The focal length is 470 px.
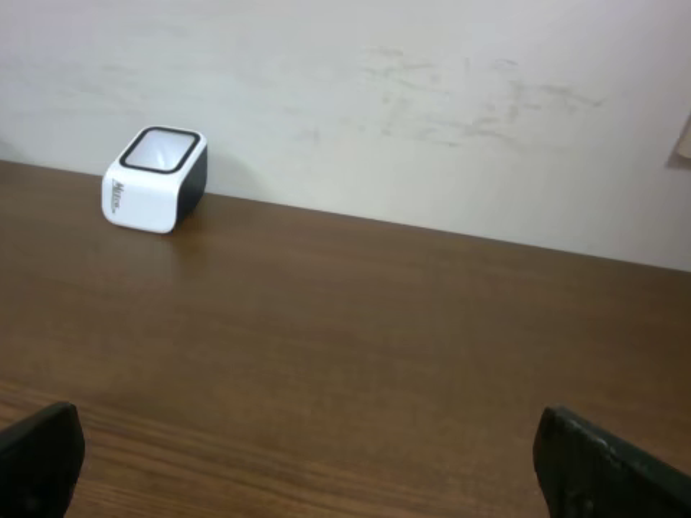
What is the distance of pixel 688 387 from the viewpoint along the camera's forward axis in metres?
0.420

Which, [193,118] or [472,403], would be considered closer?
[472,403]

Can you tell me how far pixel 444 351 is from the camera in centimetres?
40.8

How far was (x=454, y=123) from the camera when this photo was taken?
1.857 ft

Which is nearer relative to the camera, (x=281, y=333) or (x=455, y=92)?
(x=281, y=333)

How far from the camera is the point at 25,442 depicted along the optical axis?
72 millimetres

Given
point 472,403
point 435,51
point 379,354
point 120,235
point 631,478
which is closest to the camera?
point 631,478

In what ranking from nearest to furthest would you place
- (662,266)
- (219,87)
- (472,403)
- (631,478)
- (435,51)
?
(631,478) < (472,403) < (435,51) < (219,87) < (662,266)

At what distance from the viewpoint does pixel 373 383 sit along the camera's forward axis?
0.360 meters

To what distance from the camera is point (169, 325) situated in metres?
0.378

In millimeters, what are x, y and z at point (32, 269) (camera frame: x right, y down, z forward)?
(-296, 10, 416)

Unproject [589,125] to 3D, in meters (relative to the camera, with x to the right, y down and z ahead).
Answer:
(0.277, -0.152, 0.555)

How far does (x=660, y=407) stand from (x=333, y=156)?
420 mm

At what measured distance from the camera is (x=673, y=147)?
0.559 meters

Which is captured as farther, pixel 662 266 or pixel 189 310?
pixel 662 266

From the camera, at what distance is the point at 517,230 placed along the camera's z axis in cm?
62.4

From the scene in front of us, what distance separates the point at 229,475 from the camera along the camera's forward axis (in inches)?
10.65

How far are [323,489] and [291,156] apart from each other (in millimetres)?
429

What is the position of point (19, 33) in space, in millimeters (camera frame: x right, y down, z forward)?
(-416, -288, 557)

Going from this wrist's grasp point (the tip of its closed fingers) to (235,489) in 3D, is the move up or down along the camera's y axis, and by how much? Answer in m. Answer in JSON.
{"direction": "down", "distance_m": 0.099}

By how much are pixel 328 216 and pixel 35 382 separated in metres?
0.396

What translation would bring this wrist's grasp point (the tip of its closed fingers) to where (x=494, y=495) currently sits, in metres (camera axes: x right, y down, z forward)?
(0.098, 0.110, 0.198)

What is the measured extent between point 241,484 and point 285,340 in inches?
5.36

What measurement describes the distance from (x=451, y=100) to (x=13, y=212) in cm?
52.5

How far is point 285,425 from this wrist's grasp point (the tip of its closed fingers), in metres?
0.232

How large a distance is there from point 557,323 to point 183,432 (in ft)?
1.199

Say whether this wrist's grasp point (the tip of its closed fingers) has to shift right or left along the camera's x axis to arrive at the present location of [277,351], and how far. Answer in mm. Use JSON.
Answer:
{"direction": "left", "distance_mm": 47}
